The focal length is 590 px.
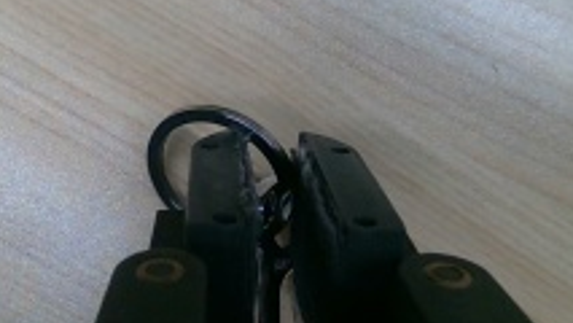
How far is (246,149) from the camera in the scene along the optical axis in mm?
100

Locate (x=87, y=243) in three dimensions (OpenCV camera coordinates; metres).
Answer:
(-0.041, 0.017, 0.116)

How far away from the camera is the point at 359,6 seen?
0.388 ft

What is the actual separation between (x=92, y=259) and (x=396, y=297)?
0.068 meters

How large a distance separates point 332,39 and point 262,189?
1.50 inches

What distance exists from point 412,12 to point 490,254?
53 mm

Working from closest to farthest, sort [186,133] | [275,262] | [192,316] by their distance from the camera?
[192,316]
[275,262]
[186,133]

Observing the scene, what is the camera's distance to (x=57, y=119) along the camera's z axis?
0.112 m

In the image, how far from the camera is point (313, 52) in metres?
0.118

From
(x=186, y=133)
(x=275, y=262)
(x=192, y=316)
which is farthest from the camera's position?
(x=186, y=133)

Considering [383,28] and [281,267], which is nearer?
[281,267]

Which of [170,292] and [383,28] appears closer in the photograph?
[170,292]

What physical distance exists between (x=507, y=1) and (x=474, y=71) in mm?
15

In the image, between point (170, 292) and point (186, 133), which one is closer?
point (170, 292)

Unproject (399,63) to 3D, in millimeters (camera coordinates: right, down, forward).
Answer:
(22, -20, 121)

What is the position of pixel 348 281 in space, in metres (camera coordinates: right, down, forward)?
(0.008, 0.015, 0.077)

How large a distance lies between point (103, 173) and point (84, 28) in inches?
1.14

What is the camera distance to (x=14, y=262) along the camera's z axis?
0.114m

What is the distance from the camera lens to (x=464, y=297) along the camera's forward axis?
0.070 meters

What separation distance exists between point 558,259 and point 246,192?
0.262 ft

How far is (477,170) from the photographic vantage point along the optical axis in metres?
0.125

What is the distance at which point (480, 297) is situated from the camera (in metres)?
0.071

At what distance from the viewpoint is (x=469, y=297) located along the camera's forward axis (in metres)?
0.070
